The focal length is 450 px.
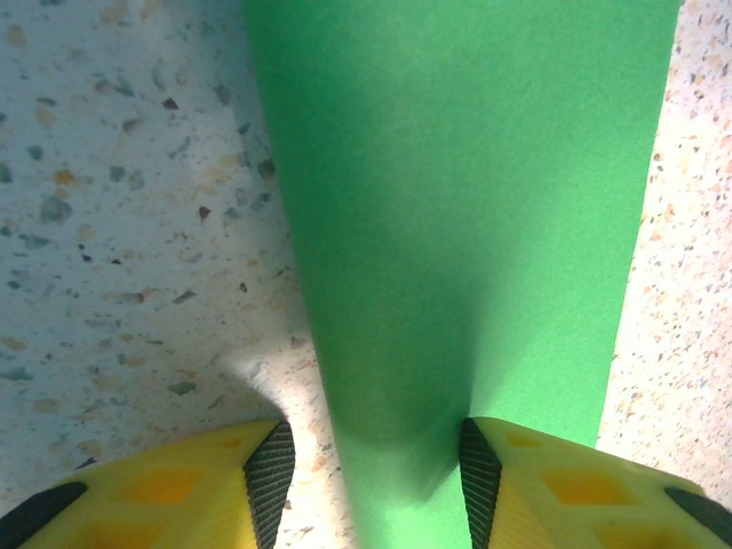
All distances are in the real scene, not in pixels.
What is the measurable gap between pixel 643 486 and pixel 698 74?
0.304ft

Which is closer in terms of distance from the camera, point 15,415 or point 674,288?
point 15,415

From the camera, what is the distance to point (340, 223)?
7.2 centimetres

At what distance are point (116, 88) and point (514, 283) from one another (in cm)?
8.0

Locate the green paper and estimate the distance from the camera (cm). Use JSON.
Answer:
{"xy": [458, 206], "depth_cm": 8.2}

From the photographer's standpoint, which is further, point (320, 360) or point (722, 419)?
point (722, 419)

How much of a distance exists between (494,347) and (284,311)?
5.0cm

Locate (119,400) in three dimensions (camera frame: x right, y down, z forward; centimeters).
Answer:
(-4.1, 2.1, 7.3)

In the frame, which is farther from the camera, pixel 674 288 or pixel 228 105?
pixel 674 288

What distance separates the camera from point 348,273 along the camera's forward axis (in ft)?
0.252

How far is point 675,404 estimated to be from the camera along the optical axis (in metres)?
0.170

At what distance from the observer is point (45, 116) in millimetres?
54

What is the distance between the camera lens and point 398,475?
10.2 centimetres

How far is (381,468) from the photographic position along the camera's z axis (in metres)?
0.101

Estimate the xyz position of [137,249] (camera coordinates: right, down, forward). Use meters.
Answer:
(-0.033, -0.004, 0.065)

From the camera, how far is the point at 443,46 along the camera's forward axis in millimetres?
69

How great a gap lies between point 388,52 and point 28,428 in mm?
80

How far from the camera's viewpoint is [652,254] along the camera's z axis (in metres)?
0.122
